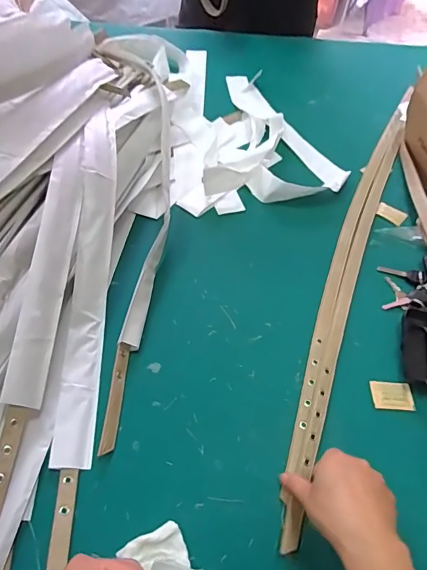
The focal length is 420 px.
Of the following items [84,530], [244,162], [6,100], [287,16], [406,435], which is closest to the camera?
[84,530]

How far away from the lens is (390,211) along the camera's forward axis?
75.6 cm

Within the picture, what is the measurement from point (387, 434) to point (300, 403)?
0.343 ft

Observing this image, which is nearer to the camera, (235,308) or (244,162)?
(235,308)

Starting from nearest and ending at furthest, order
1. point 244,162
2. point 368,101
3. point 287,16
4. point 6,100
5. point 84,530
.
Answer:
point 84,530
point 6,100
point 244,162
point 368,101
point 287,16

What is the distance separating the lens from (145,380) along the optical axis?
20.08 inches

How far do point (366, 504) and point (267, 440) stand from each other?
14.3 centimetres

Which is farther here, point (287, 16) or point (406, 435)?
point (287, 16)

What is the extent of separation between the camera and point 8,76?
0.545 metres

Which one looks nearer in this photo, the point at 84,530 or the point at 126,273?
the point at 84,530

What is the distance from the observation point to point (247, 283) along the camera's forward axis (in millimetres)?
622

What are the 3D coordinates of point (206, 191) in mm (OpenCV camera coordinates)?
(-13, -150, 722)

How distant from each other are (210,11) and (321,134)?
0.580 m

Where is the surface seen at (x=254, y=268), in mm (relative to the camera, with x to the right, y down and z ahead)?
(60, -20, 638)

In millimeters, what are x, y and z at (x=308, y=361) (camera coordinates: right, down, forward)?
(121, 101, 544)

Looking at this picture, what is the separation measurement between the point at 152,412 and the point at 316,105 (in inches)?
29.78

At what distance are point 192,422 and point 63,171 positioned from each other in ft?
1.209

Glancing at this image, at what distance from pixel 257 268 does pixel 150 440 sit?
298 mm

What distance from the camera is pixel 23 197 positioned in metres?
0.548

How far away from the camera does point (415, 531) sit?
0.433 m

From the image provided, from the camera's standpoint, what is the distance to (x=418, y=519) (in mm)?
439

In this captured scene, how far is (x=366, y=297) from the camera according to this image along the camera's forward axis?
24.42 inches

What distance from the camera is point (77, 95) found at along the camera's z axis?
0.642 metres
